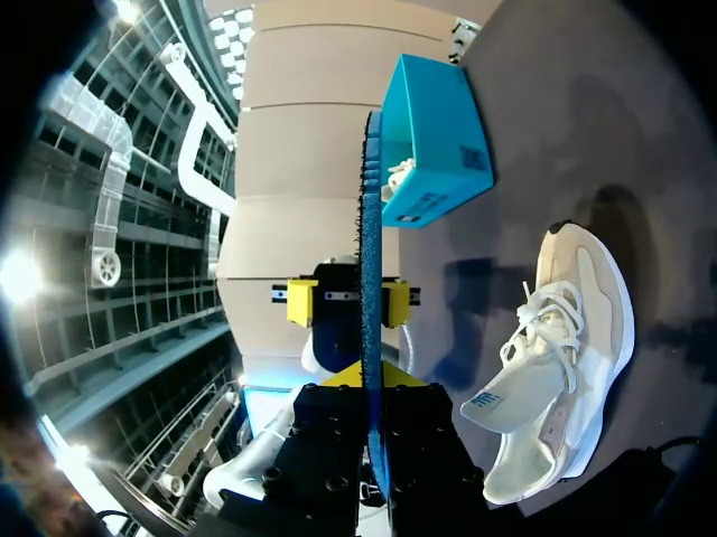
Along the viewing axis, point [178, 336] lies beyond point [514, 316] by 4.35 m.
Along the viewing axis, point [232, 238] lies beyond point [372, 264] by 1.46 m.
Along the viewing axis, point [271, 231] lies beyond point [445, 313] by 1.09 m.
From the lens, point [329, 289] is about 0.21 m away.
